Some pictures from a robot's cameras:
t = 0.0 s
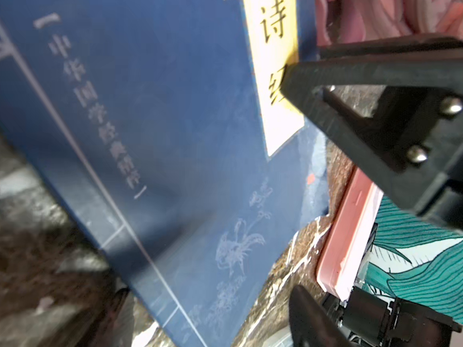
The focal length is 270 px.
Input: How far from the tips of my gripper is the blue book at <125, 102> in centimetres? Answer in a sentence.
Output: The distance separating the blue book at <125, 102> from the fingertips is 7 cm.
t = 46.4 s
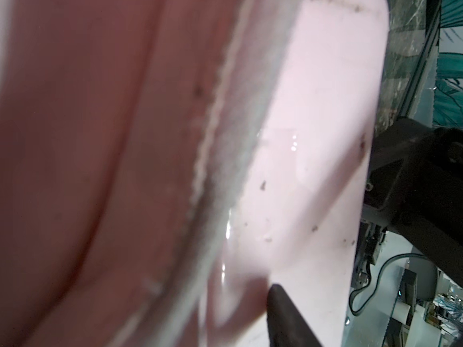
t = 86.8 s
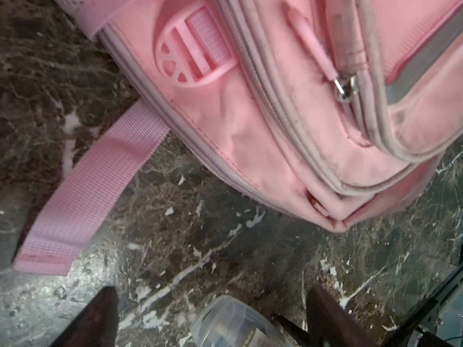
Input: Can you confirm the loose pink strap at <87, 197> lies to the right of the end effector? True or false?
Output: False
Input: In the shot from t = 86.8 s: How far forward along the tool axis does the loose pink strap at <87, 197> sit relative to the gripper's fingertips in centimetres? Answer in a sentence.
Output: For the fingertips to be even with the loose pink strap at <87, 197>, the arm must advance 4 cm.
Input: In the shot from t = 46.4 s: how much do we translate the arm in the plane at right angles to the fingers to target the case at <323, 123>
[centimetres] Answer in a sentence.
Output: The alignment correction needed for the case at <323, 123> in the end effector's frame is 4 cm right and 5 cm up.
